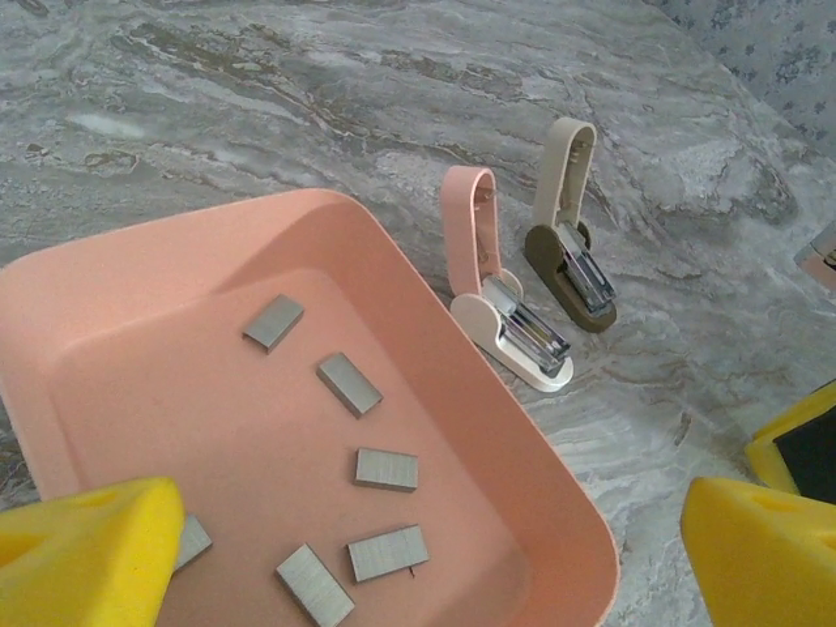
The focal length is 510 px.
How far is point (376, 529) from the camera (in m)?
0.18
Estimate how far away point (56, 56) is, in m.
0.26
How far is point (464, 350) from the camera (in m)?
0.19
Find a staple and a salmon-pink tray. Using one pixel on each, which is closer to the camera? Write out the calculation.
Staple: at (303, 574), depth: about 16.1 cm
Salmon-pink tray: at (132, 378), depth: about 18.3 cm
Comparison: 16.1 < 18.3
Closer: staple
